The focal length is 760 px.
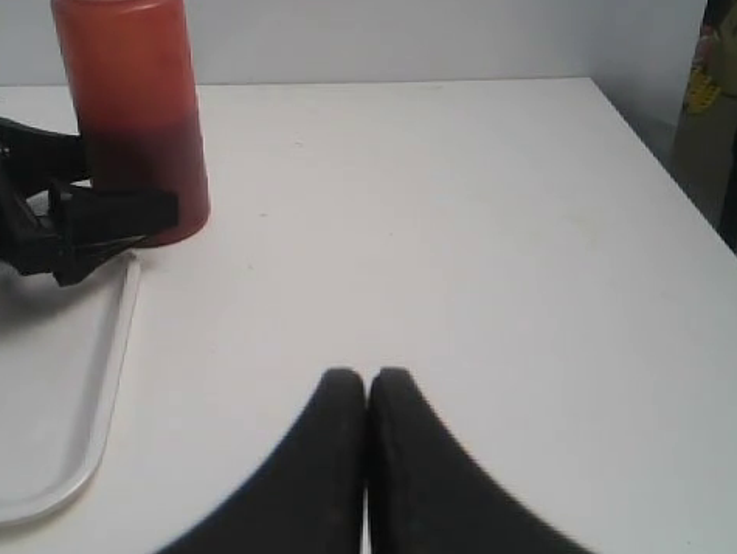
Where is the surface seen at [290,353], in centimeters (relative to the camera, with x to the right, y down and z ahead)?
(-4.0, 3.9, 39.5)

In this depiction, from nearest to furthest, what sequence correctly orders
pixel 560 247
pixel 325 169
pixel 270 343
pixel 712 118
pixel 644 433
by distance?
pixel 644 433 < pixel 270 343 < pixel 560 247 < pixel 325 169 < pixel 712 118

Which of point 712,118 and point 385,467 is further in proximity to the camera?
point 712,118

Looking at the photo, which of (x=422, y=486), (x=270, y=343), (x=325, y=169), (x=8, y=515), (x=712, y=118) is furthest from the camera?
(x=712, y=118)

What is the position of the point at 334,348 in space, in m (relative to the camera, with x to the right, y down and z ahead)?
(-0.018, 0.037, 0.399)

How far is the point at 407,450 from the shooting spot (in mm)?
90

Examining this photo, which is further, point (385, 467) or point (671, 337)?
point (671, 337)

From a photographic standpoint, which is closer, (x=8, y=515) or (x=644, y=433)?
(x=8, y=515)

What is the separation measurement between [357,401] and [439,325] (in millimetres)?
314

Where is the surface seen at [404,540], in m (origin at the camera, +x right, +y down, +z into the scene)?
(0.003, 0.024, 0.070)

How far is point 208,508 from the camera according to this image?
0.317 metres

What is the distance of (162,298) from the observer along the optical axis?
0.431m

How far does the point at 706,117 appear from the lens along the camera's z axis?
2.679 metres

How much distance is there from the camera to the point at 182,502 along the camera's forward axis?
31.9cm

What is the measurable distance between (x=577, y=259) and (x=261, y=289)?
19.3 cm

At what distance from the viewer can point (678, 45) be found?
69.0cm

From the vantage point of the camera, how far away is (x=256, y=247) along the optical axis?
0.475m

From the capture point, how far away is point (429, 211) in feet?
1.690

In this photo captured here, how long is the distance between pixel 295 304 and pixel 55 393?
5.17 inches

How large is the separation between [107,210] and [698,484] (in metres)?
0.313

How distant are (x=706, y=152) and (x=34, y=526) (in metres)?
2.495

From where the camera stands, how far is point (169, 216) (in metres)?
0.439

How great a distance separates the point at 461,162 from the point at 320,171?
107 millimetres
